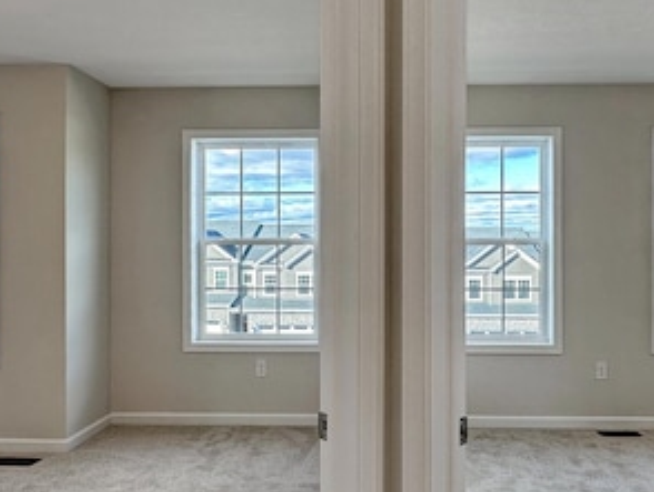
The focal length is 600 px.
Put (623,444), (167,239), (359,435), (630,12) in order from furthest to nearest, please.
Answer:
(167,239) → (623,444) → (630,12) → (359,435)

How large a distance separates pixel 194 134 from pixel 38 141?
1.07 m

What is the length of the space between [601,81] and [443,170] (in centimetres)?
379

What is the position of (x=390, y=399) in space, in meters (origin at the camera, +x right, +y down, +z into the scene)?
(0.14, 0.32, 1.23)

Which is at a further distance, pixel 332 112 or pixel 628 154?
pixel 628 154

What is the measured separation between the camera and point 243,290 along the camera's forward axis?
15.9 ft

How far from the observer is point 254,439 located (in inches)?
170

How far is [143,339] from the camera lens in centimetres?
477

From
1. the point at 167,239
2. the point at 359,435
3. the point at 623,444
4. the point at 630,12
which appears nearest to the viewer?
the point at 359,435

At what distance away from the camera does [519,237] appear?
15.0ft

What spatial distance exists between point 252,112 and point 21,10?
177 centimetres

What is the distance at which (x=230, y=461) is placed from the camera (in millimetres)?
3850

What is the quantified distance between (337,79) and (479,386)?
373 centimetres

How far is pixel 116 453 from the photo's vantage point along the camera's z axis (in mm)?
4095

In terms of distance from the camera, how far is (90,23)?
350 centimetres

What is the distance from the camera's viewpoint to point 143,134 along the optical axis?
4.80 m

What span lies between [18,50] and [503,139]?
340cm

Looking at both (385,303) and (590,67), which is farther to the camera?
(590,67)

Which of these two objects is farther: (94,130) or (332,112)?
(94,130)

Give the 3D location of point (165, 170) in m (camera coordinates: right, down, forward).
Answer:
(-1.23, -0.58, 4.78)

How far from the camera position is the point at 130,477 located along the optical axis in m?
3.63

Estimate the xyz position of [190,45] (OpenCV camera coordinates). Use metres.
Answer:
(-0.83, -1.24, 3.83)

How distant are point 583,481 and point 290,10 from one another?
10.3 ft
